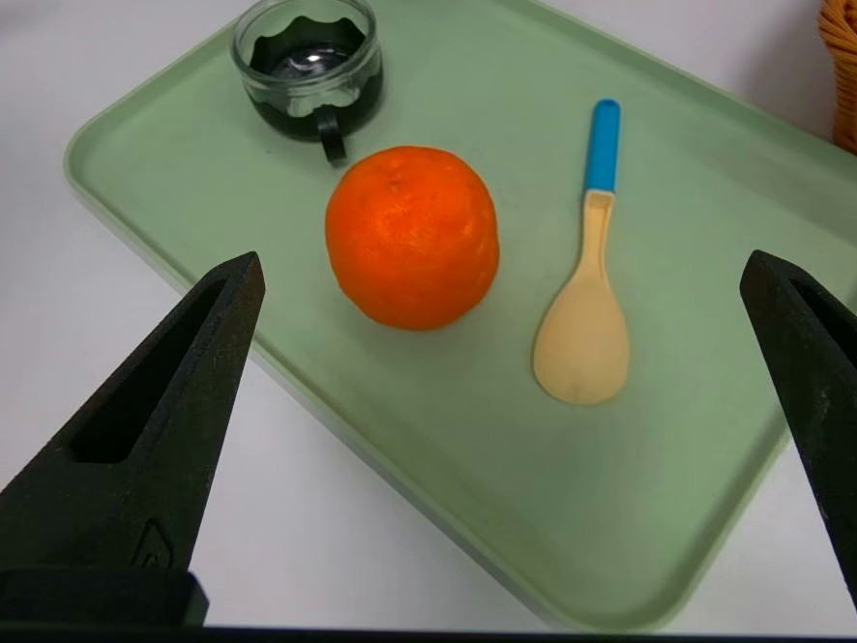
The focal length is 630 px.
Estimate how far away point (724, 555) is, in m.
0.241
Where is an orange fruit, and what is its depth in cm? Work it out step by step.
Location: (413, 245)
Edges: (401, 147), (422, 329)
Span in the image = √((422 − 401)² + (329 − 147)²) = 183 px
Actual span ≈ 7.4 cm
Depth = focal length × actual span ÷ span in the image = 630 × 7.4 ÷ 183 = 25.5 cm
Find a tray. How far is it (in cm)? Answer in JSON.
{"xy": [593, 496], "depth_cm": 25.3}
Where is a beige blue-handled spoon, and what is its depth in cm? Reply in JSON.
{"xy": [580, 359], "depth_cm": 27.2}
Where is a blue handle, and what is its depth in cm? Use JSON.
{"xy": [606, 114], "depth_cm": 33.9}
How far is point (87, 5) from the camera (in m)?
0.429
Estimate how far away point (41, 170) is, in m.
0.357
